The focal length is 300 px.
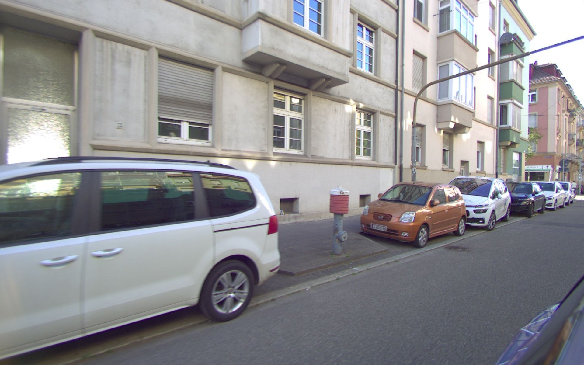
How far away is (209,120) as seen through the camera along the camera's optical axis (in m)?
7.55

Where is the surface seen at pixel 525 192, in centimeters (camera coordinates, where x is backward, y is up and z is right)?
(-1380, -59, 1083)

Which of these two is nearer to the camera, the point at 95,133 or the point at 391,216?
the point at 95,133

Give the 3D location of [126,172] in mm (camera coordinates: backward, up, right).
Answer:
(-2842, 64, -1518)

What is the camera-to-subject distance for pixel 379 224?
734 cm

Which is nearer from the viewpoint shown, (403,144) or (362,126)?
(362,126)

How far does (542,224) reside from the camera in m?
10.7

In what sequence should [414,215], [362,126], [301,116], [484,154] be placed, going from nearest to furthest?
[414,215] < [301,116] < [362,126] < [484,154]

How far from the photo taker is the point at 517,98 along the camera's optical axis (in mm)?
22249

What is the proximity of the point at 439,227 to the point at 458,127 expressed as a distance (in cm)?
1196

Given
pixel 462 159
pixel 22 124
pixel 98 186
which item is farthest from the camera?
pixel 462 159

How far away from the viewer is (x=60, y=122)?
5960mm

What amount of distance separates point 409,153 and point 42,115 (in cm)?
1305

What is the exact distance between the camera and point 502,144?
23.1m

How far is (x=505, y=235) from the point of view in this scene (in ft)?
27.8

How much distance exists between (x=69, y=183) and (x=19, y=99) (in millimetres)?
4568

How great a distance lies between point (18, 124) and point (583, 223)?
1666cm

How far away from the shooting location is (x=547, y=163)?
39.4 meters

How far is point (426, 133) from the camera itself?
604 inches

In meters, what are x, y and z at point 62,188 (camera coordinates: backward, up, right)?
(-2.43, -0.07, -1.82)

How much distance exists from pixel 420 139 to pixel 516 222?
5.33 m

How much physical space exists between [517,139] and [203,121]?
82.5ft

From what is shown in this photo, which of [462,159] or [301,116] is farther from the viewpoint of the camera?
[462,159]
